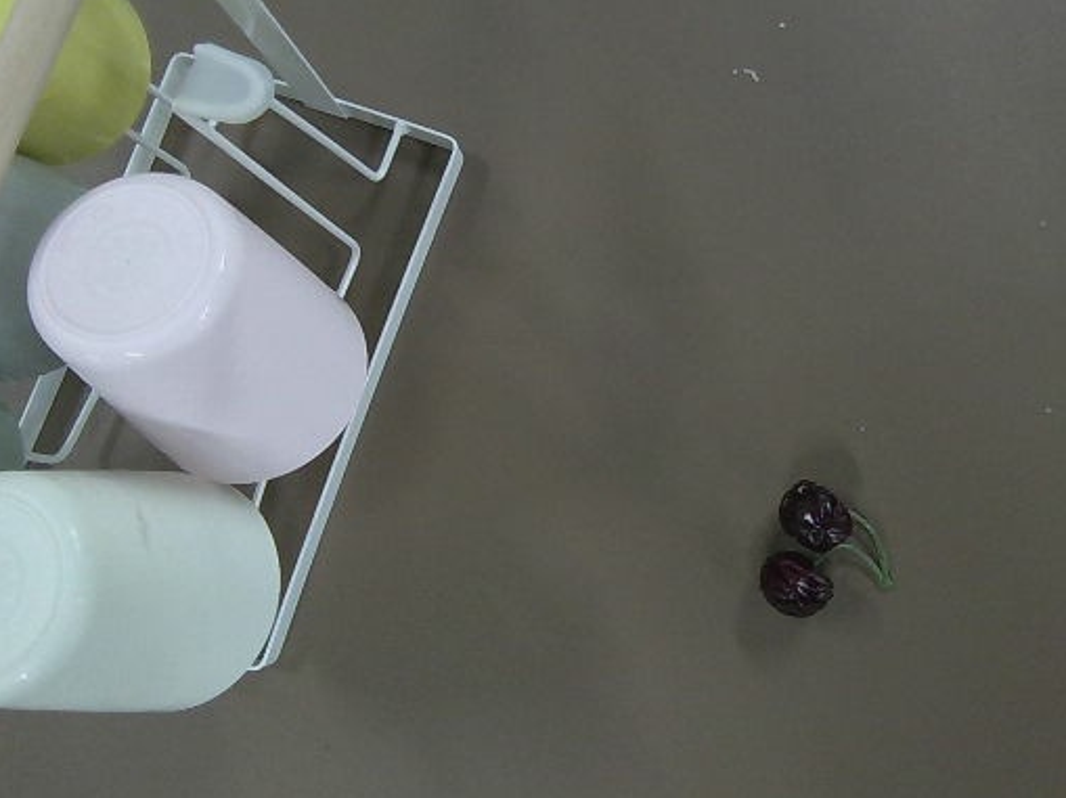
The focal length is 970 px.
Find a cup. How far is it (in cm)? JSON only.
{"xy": [176, 308], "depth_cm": 24.3}
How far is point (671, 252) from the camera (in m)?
0.405
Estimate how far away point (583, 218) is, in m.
0.408
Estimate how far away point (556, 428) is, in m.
0.395
